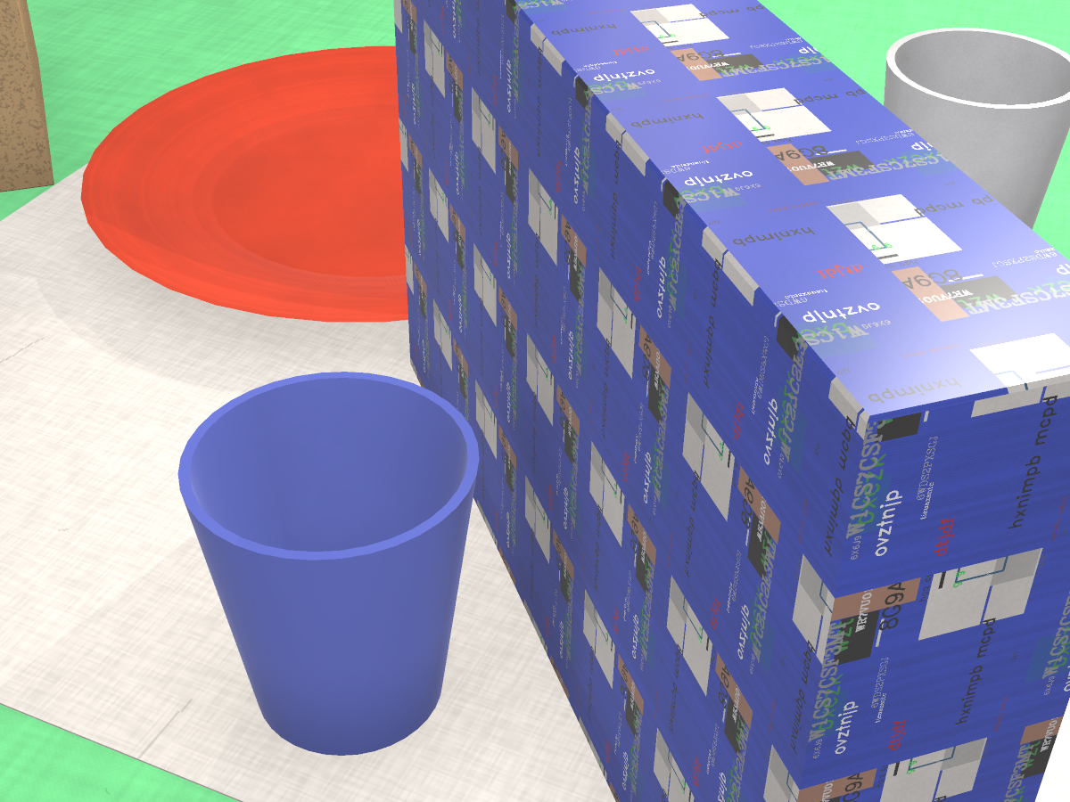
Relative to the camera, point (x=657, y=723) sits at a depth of 36 cm.
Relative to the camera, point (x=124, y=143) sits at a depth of 68 cm.
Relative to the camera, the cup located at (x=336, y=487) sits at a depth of 44 cm.
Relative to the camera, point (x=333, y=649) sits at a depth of 38 cm.
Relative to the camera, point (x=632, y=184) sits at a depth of 31 cm.
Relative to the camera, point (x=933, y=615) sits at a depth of 26 cm.
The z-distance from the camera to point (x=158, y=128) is 70 cm.
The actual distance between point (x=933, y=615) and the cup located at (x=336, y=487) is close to 22 cm.
